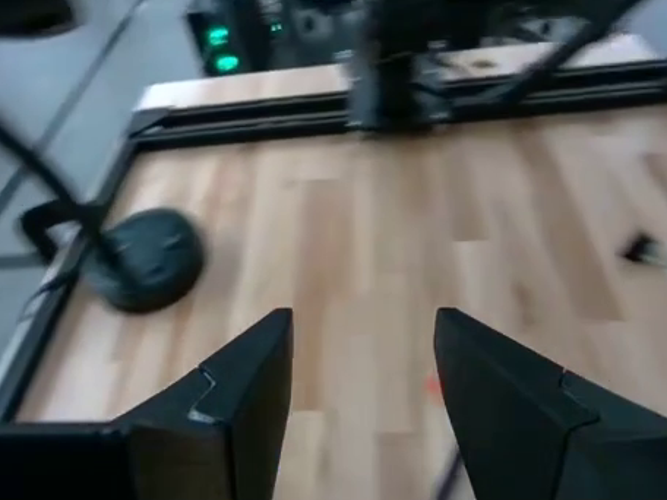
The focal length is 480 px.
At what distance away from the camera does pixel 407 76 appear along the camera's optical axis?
58.8 centimetres

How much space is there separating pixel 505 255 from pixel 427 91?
25.6cm

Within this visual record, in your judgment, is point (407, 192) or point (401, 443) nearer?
point (401, 443)

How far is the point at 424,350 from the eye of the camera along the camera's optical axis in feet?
1.359

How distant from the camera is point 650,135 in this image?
1.823 ft

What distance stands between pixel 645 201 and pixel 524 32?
23.4 cm

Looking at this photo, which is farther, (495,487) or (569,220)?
(569,220)

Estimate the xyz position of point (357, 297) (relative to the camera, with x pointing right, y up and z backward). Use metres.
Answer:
(0.023, -0.046, -0.460)

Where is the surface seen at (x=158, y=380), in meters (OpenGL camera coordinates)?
(-0.159, -0.119, -0.429)

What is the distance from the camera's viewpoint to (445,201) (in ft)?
1.737

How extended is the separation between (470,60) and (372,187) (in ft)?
0.815

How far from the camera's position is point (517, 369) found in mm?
74

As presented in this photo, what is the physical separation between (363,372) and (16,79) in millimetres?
3419

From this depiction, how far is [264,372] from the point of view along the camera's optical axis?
0.242ft

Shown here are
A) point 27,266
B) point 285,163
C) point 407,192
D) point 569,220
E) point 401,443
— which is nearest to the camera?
point 401,443

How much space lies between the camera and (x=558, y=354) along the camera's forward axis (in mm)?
395

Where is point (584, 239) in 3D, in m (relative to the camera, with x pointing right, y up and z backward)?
(0.249, 0.011, -0.469)

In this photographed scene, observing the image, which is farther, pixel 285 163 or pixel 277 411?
pixel 285 163

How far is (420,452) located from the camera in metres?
0.360

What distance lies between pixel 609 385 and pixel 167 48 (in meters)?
3.132

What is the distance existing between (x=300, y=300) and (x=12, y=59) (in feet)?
11.954

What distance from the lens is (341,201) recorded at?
0.552 meters

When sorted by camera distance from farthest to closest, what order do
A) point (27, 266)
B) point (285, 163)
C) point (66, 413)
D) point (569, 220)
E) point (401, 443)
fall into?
point (27, 266), point (285, 163), point (569, 220), point (66, 413), point (401, 443)
